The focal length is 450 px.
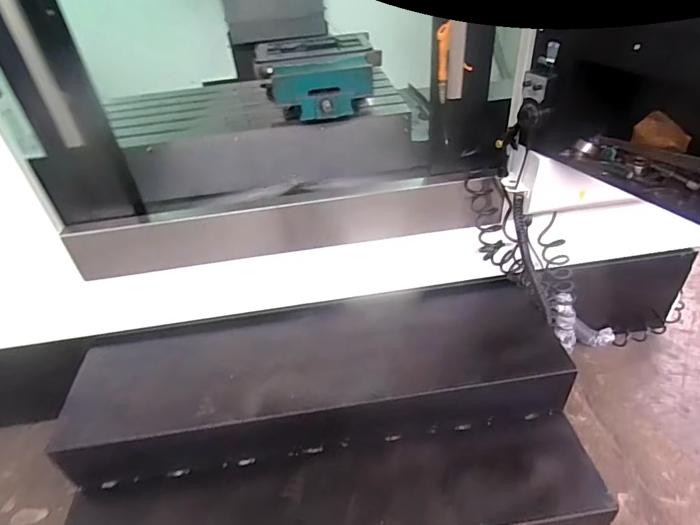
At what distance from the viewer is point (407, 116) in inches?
59.77

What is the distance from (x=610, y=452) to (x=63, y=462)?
1718mm

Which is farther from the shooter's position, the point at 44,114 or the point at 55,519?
the point at 55,519

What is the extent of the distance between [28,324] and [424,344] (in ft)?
5.00

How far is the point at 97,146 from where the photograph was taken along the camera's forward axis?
3.925 ft

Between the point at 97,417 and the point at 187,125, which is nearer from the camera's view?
the point at 97,417

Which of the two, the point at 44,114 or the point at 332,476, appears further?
the point at 332,476

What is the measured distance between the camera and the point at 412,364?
1523mm

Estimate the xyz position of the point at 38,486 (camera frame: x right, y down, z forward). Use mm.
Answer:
(-1080, 775, 1554)

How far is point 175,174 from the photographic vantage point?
156.8 cm

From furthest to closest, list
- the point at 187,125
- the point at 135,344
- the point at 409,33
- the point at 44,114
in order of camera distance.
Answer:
1. the point at 409,33
2. the point at 187,125
3. the point at 135,344
4. the point at 44,114

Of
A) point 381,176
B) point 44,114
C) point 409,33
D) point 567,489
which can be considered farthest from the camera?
point 409,33

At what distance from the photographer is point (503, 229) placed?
1.44 m

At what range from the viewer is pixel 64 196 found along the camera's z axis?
4.180ft

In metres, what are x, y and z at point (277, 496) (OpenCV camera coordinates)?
(-0.214, 0.690, 1.320)

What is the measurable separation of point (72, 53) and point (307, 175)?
788 mm

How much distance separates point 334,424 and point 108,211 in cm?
94.3

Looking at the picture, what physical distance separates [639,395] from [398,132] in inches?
52.36

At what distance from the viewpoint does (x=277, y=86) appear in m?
1.39

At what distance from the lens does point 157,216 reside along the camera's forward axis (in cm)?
135.3

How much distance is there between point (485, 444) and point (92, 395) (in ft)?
3.95

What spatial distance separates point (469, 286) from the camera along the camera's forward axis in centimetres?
151.7

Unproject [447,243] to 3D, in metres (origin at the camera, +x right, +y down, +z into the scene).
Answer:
(0.321, -0.063, 1.470)
